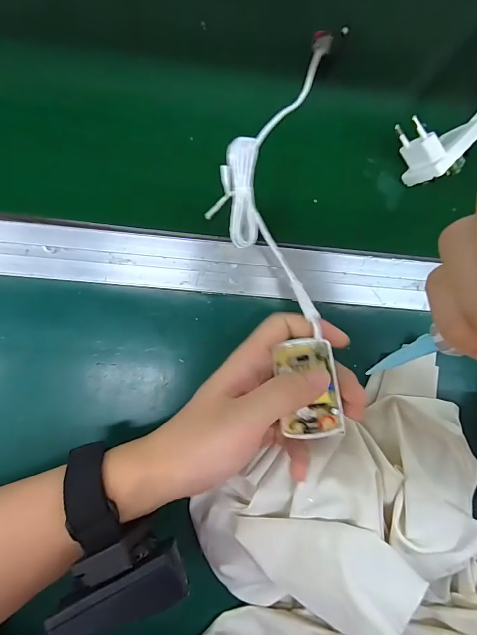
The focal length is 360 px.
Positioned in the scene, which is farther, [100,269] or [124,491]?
[100,269]

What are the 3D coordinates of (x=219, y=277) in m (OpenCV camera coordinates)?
(-0.015, -0.031, 0.279)

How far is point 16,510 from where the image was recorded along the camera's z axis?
20.4cm

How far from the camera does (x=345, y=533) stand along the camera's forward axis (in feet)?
0.742

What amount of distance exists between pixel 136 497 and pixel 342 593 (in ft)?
0.448

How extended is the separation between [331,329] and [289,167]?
150 millimetres

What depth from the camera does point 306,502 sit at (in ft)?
0.790

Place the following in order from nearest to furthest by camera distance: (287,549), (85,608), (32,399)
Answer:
(85,608)
(287,549)
(32,399)

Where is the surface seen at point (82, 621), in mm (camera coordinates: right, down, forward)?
(-80, 157, 186)

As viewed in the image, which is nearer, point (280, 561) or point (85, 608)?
point (85, 608)

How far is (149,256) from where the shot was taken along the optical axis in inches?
11.12

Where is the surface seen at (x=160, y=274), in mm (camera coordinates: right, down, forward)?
(-60, -33, 276)

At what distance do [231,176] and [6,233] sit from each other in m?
0.170

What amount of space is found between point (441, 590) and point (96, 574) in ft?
0.811

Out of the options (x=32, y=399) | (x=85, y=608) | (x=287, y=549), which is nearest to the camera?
(x=85, y=608)

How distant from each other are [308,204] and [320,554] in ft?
0.828

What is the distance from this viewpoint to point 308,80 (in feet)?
0.962

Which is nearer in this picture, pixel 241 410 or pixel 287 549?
pixel 241 410

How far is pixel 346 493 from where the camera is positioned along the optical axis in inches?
9.60

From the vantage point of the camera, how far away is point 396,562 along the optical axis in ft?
0.737

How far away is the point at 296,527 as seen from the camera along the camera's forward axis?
23.3 cm

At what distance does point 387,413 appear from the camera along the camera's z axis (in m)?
0.271

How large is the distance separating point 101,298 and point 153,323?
0.042m
